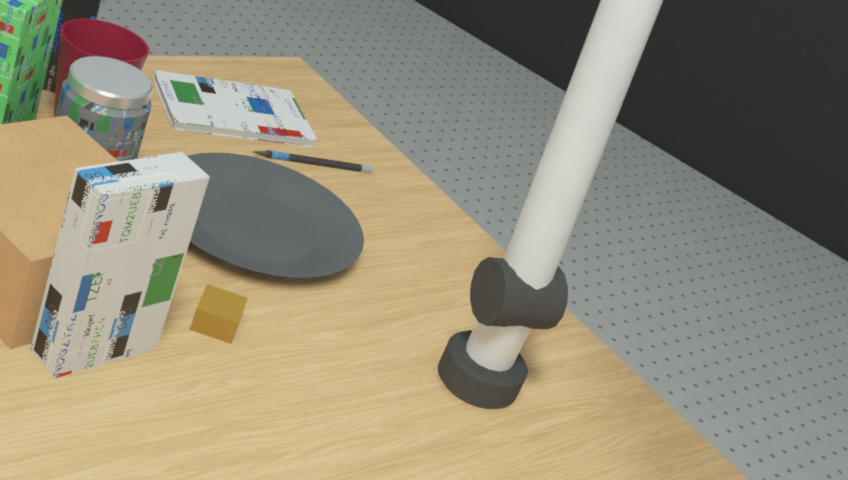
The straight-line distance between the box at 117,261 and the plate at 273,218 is one foot.
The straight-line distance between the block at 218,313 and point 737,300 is eight feet.
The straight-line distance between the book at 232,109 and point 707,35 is nine feet.
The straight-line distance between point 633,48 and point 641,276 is eight feet.
